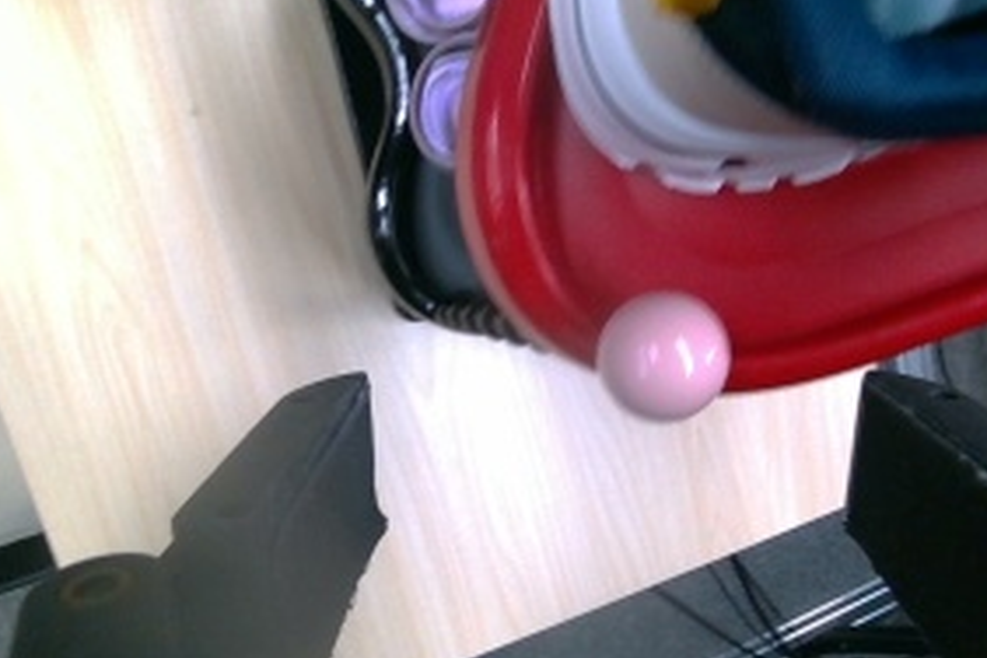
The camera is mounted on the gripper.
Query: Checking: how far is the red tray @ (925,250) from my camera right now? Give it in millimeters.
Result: It's 191mm away.
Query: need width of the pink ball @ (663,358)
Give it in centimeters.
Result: It's about 3.0cm across.
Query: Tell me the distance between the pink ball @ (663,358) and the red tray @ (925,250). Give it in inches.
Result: The distance is about 3.1in.
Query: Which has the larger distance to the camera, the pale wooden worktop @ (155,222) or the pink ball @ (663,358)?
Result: That's the pale wooden worktop.
